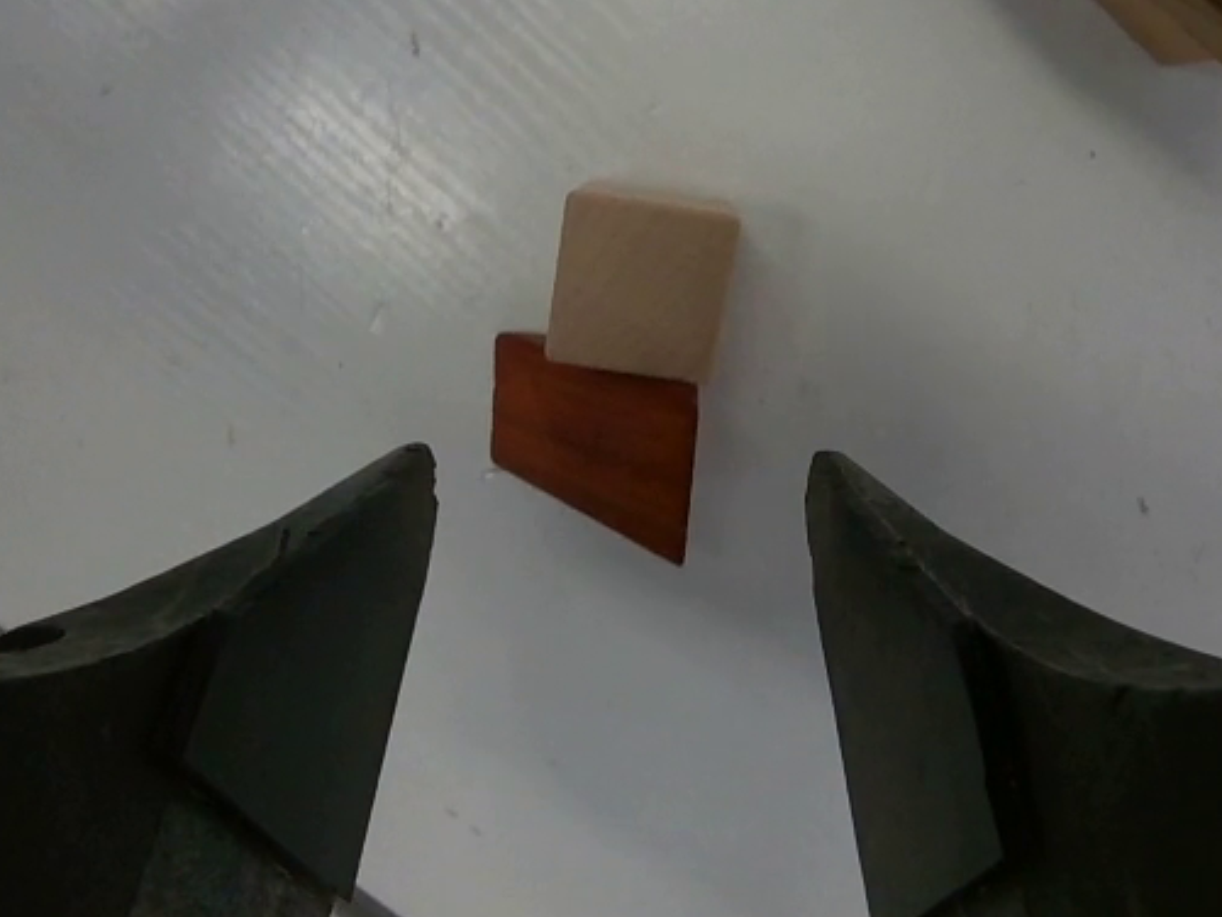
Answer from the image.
<question>How broad is the light tan block at (645, 264)? [mm]</question>
<answer>~29 millimeters</answer>
<question>What depth does the camera see the reddish-brown block at (601, 440) at? [mm]</question>
<answer>~176 millimeters</answer>
